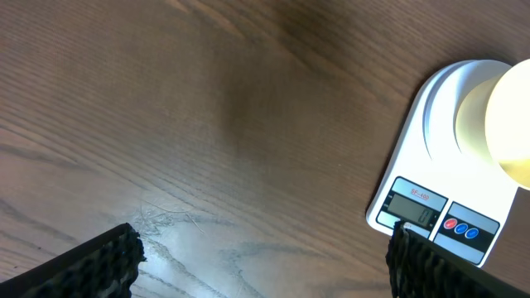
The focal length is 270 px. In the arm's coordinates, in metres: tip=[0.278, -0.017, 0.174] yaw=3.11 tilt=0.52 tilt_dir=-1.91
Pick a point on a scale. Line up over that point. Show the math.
Scale: at (444, 193)
Spot straight below the gripper: (235, 189)
Error right in the image ~ 0.223 m
Error up in the image ~ -0.005 m
Image right, in the arm's axes = (cos(yaw), sin(yaw)) = (cos(3.11), sin(3.11)) = (-1.000, 0.032)
Image up, in the arm's axes = (-sin(yaw), cos(yaw)) = (-0.032, -1.000)
Move = error right * image right + error up * image up = 0.223 * (-1.000, 0.032) + (-0.005) * (-0.032, -1.000) = (-0.223, 0.012) m
New position = tip + move = (0.278, -0.017) + (-0.223, 0.012) = (0.055, -0.005) m
Distance to move = sqrt((-0.223)**2 + 0.012**2) = 0.223 m
Lined up before the move (within 0.02 m)? 0.223 >= 0.02, so no
